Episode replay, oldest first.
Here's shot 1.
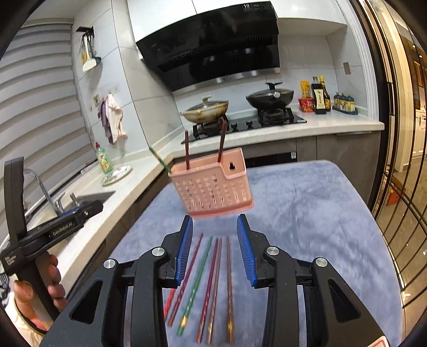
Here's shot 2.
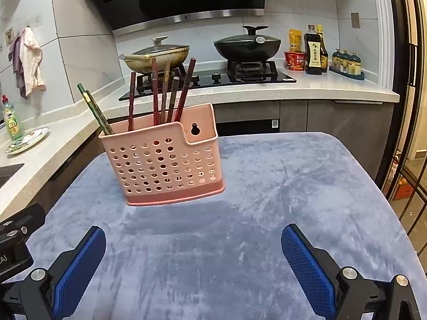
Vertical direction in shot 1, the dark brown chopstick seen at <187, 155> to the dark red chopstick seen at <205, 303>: down.
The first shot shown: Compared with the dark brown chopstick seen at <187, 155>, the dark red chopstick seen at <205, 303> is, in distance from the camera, closer.
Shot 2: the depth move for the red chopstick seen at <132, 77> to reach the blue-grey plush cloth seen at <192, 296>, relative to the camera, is closer
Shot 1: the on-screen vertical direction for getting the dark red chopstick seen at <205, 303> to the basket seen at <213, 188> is up
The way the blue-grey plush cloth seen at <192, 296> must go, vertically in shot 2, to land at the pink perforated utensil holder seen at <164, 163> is up.
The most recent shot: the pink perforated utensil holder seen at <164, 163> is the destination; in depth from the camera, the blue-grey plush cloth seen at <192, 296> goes farther
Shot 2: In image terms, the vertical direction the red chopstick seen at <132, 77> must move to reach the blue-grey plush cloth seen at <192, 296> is down.
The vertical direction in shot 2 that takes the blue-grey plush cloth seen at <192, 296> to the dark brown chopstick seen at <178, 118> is up.
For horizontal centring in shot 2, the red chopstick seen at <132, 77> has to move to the right.
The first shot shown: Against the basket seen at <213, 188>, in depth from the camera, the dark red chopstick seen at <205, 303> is closer.
